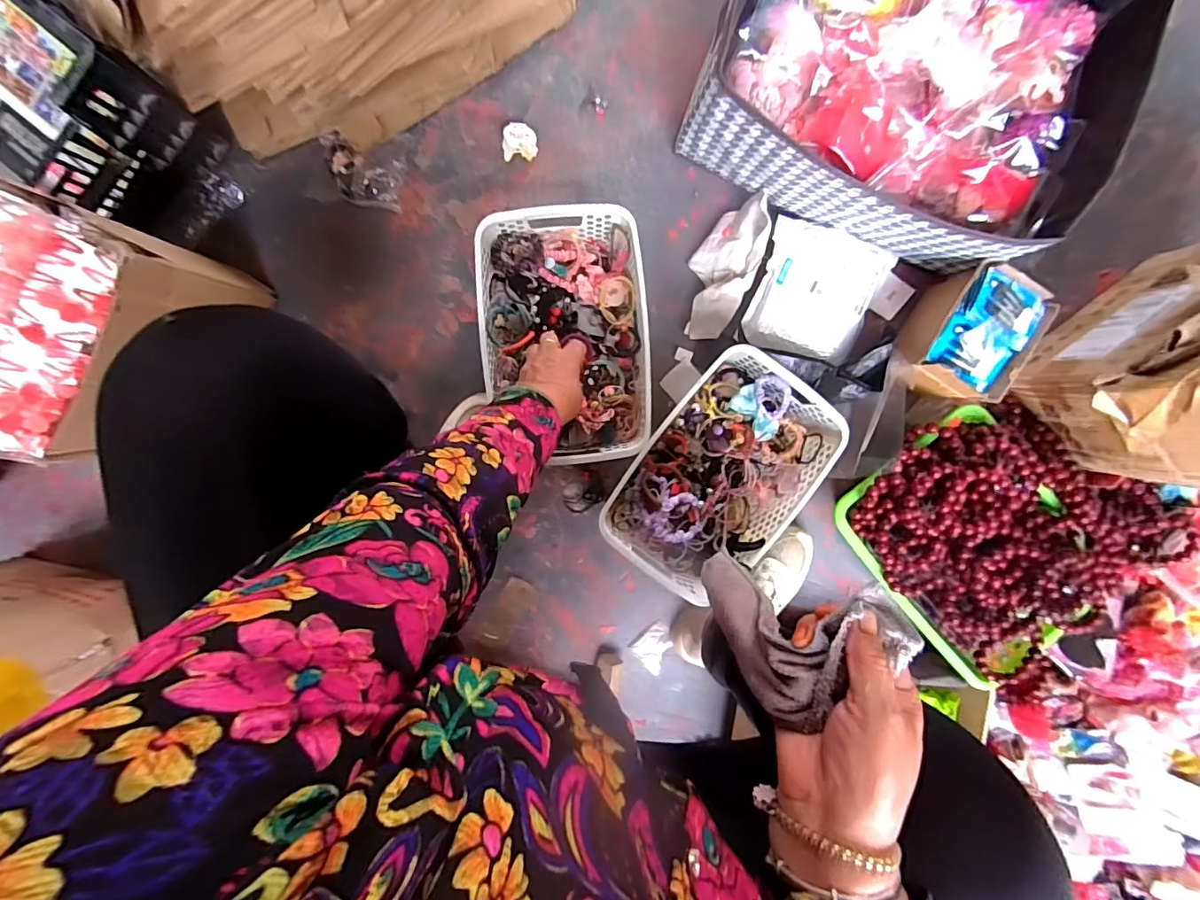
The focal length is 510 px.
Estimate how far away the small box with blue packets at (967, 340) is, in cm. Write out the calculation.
Edge pixels: (1014, 267), (930, 395)
Physical size ≈ 18.9 cm
Apparent size = √((1014 - 930)² + (395 - 267)²) = 153 px
Distance = focal length · physical size / apparent size = 510 · 18.9 / 153 = 63.0 cm
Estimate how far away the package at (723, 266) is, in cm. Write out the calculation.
Edge pixels: (764, 195), (686, 334)
Physical size ≈ 21.0 cm
Apparent size = √((764 - 686)² + (334 - 195)²) = 159 px
Distance = focal length · physical size / apparent size = 510 · 21.0 / 159 = 67.4 cm
